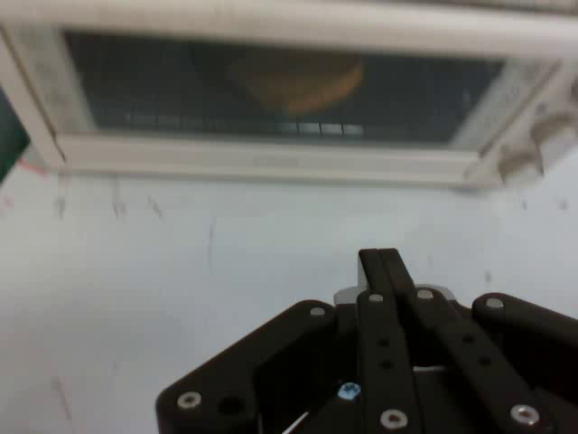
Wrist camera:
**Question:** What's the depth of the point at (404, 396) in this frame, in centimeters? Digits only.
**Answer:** 10.1

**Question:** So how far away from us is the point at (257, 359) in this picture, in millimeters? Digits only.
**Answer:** 121

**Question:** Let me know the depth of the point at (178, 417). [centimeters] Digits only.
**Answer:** 10.1

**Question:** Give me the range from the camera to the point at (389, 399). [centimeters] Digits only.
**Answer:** 10.1

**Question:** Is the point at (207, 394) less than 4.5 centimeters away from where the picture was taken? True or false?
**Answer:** False

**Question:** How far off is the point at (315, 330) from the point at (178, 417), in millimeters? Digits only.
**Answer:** 43

